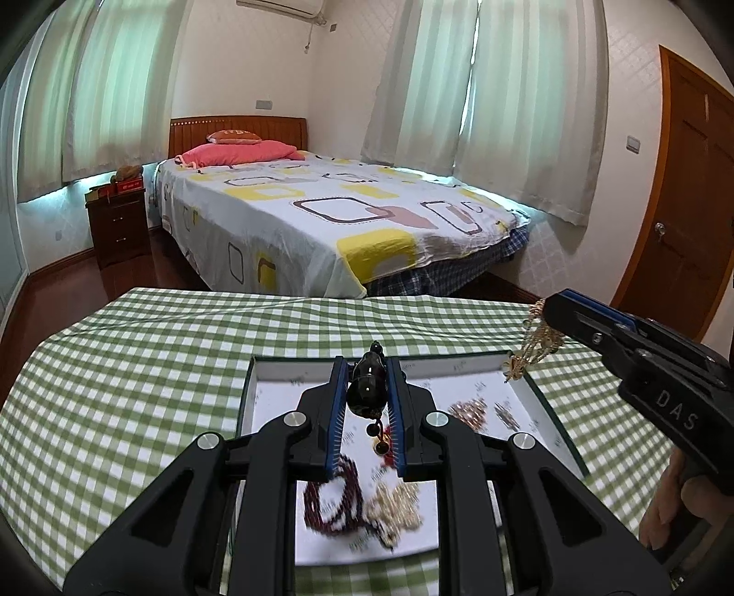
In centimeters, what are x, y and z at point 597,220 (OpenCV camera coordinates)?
(128.7, -42.4, 115.3)

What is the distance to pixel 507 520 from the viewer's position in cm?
5.0

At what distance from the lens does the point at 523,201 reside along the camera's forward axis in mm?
1356

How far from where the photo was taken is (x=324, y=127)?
7.455ft

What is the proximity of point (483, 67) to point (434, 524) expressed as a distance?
6.526ft

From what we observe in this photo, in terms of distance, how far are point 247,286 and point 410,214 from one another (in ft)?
1.667

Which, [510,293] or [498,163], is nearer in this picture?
[498,163]

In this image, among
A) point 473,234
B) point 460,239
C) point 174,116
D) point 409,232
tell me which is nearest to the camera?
point 409,232

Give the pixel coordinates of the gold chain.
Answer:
(532, 348)

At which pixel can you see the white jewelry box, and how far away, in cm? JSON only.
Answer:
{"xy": [285, 372], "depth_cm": 29.4}

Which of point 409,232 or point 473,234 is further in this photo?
point 473,234

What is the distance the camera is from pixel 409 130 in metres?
1.651

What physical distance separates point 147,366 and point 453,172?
1.850 metres

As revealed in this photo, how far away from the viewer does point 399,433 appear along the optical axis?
77mm

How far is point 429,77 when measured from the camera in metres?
1.427

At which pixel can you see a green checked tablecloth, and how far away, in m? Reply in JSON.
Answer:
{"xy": [137, 366], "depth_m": 0.262}

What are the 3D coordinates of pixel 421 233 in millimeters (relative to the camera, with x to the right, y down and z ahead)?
(126, -148, 648)

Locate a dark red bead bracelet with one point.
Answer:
[330, 499]

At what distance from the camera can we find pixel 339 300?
473 mm

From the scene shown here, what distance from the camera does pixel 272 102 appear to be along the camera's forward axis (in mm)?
2047

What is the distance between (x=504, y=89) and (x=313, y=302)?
5.481 feet

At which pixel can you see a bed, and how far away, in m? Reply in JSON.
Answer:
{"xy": [320, 215], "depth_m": 0.629}
